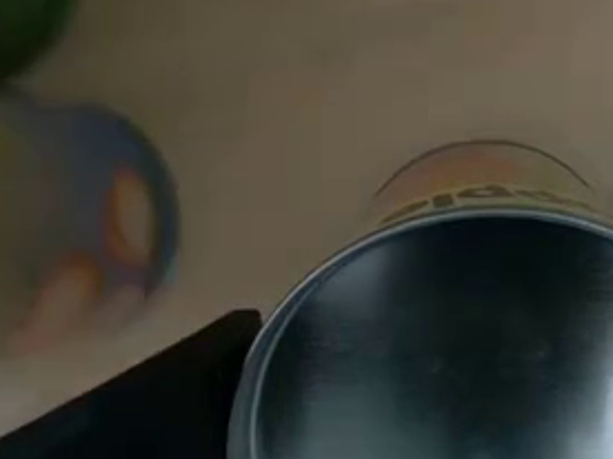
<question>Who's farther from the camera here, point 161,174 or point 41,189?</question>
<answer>Point 161,174.</answer>
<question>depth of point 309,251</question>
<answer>19.1 centimetres.</answer>
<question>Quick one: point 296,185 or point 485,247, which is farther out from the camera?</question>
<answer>Point 296,185.</answer>
